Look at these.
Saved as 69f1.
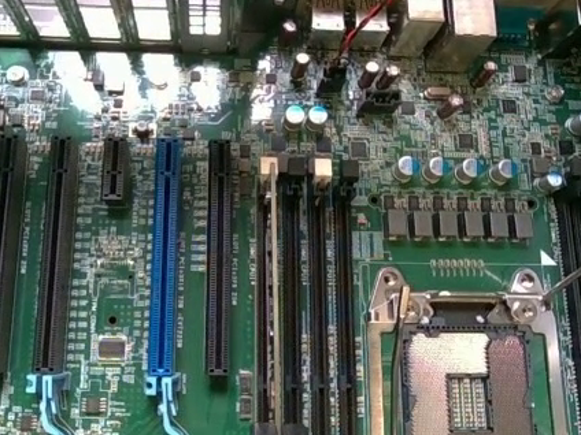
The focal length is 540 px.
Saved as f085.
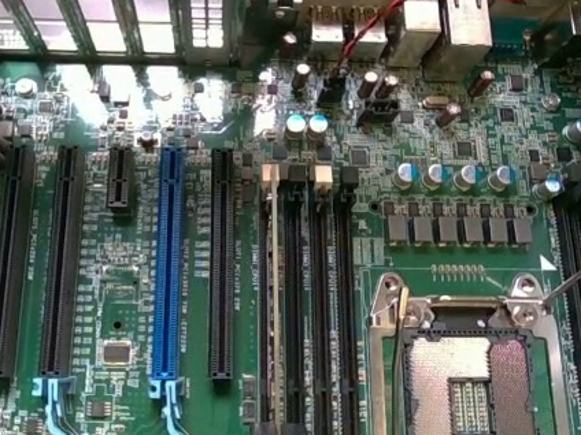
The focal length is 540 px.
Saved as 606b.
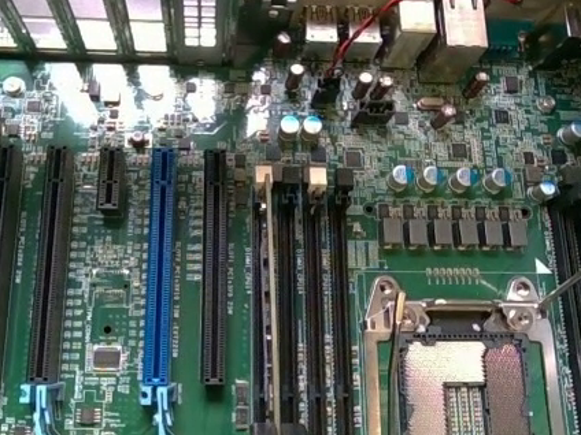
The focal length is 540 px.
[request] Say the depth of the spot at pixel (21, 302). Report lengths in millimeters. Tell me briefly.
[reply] Depth: 193 mm.
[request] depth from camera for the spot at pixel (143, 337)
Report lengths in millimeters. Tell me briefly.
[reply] 197 mm or so.
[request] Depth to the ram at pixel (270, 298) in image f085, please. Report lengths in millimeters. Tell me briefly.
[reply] The depth is 210 mm.
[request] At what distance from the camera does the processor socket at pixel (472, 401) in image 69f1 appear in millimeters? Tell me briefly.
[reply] Depth: 209 mm.
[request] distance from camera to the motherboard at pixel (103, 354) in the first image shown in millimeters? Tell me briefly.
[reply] The depth is 193 mm.
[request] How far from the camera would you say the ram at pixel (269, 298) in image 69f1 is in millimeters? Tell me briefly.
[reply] Its depth is about 207 mm.
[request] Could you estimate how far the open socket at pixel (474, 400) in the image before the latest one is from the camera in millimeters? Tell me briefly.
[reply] Looks like 210 mm.
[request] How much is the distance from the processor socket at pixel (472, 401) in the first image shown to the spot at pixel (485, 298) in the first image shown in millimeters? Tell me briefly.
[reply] Estimated: 40 mm.
